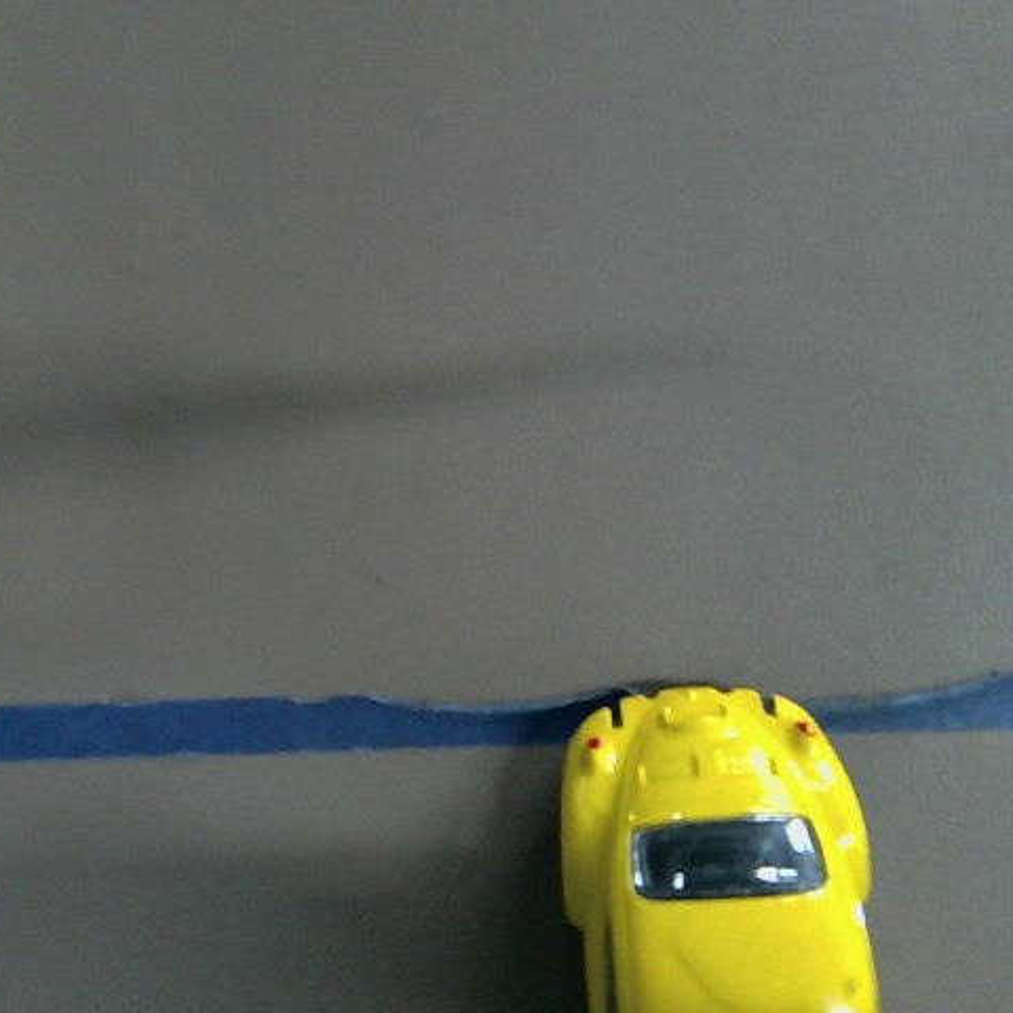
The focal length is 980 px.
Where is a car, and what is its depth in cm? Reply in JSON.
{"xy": [714, 828], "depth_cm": 13.8}
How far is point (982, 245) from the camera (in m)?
0.174
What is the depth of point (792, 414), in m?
0.174
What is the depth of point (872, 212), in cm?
17.6
